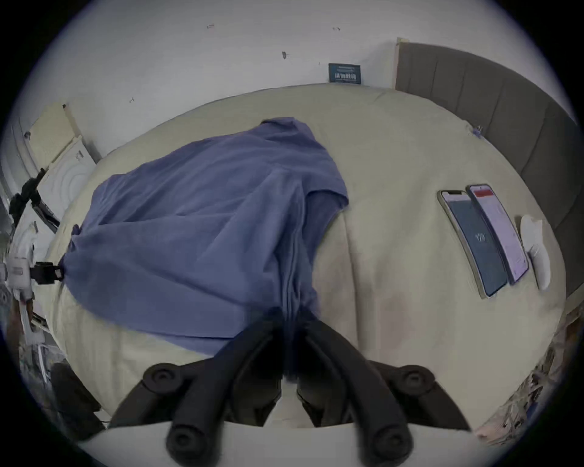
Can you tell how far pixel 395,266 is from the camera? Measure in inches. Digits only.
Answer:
5.2
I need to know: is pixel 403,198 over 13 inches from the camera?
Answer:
no
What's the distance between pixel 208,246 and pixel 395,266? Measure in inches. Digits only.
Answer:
6.8
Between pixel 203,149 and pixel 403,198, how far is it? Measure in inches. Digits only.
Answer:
12.1
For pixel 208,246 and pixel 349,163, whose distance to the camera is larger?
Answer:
pixel 349,163
